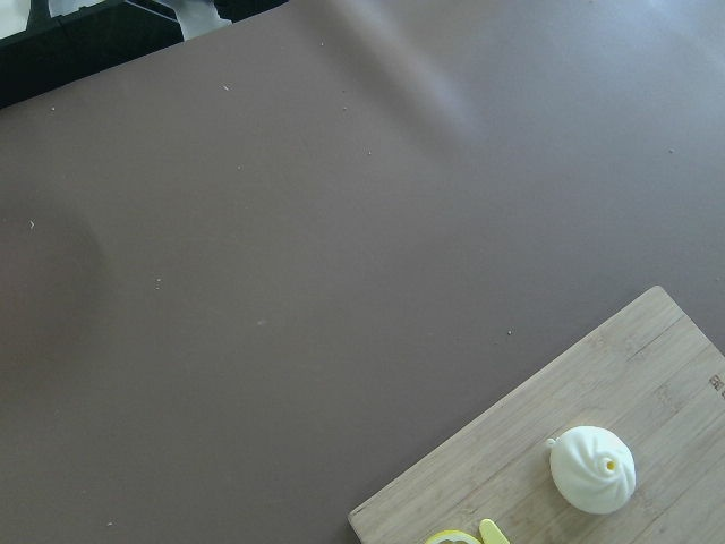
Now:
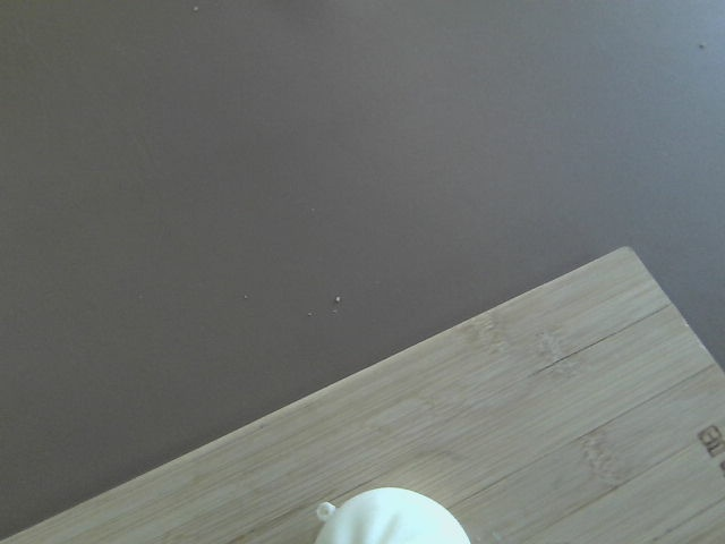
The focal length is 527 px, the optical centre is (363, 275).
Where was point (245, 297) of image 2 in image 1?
[460, 337]
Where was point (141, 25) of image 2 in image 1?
[341, 168]
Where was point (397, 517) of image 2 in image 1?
[595, 438]
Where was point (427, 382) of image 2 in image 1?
[577, 372]
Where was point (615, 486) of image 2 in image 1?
[676, 411]
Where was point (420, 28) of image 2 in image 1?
[512, 157]
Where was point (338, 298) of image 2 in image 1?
[509, 332]
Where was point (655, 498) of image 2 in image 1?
[695, 414]
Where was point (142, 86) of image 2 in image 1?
[357, 211]
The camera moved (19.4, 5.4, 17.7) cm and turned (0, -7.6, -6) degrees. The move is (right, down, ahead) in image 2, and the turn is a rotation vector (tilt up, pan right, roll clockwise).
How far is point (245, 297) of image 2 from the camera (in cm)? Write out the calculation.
Same point in image 1: (460, 337)
Lens distortion: small
With the camera's turn undone = (460, 337) rotated by (0, 7.6, 6) degrees = (527, 353)
Shift in x = 527 - 245 = 282 px
Pixels from centre = 527 - 363 = 164 px
Depth = (focal length * move right - pixels from centre * move ahead) / shift = (527 * 19.4 - 164 * 17.7) / 282 = (10223.8 - 2902.8) / 282 = 7321 / 282 = 26.0 cm
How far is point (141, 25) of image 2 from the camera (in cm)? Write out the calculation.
Same point in image 1: (341, 168)
Lens distortion: small
With the camera's turn undone = (341, 168) rotated by (0, 7.6, 6) degrees = (422, 169)
Shift in x = 422 - 141 = 281 px
Pixels from centre = 422 - 363 = 59 px
Depth = (focal length * move right - pixels from centre * move ahead) / shift = (527 * 19.4 - 59 * 17.7) / 281 = (10223.8 - 1044.3) / 281 = 9179.5 / 281 = 32.7 cm
